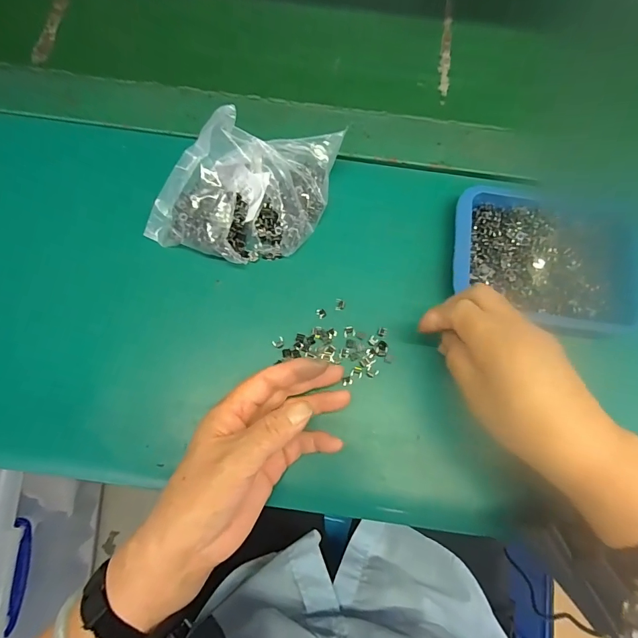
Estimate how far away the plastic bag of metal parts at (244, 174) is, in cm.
32.4
